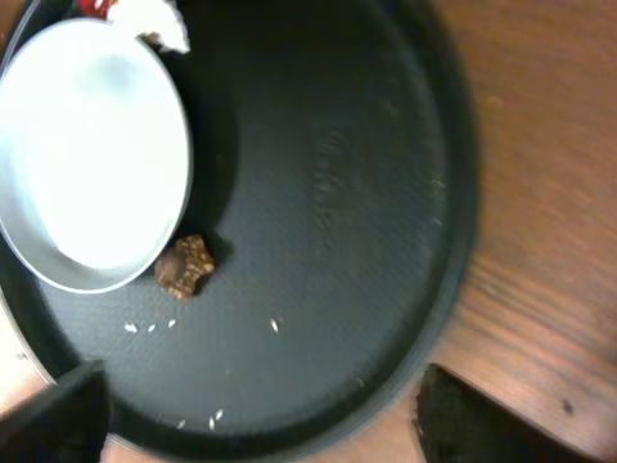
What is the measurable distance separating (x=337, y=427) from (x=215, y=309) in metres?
0.10

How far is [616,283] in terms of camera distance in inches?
8.48

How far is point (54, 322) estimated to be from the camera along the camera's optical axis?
312mm

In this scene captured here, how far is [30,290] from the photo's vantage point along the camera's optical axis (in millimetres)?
315

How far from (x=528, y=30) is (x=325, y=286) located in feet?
0.55

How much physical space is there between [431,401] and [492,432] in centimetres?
2.3

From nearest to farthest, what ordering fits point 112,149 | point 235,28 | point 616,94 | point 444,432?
point 444,432
point 616,94
point 235,28
point 112,149

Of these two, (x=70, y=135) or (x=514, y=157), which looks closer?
(x=514, y=157)

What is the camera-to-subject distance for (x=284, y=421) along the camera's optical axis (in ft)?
0.87

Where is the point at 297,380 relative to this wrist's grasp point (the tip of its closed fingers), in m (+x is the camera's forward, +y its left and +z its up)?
(0.166, -0.003, -0.058)

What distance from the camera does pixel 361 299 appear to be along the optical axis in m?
0.24

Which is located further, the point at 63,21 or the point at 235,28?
the point at 63,21

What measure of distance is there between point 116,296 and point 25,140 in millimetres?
144

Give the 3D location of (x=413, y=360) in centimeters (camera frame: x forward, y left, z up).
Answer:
(22.8, -5.5, -6.8)

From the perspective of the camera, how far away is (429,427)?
0.09 m

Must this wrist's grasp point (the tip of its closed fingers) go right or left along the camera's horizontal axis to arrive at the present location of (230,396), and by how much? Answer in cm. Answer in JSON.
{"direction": "left", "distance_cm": 4.2}

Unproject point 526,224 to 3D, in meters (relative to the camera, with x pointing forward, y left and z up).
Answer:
(0.223, -0.109, 0.004)

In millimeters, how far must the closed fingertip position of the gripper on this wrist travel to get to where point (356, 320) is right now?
158

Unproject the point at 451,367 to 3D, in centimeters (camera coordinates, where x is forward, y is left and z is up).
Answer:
(23.9, -7.8, -7.5)

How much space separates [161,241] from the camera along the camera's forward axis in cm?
26.5

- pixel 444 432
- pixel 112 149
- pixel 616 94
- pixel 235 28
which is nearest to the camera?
pixel 444 432

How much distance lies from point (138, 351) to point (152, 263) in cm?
6.9

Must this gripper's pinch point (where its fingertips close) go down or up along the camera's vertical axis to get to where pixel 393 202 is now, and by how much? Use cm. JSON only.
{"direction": "up", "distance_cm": 5.0}

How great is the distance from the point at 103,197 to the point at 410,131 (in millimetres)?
214

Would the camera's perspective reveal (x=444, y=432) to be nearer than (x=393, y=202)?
Yes

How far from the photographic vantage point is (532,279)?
22.5 centimetres

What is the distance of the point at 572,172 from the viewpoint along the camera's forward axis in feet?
0.71
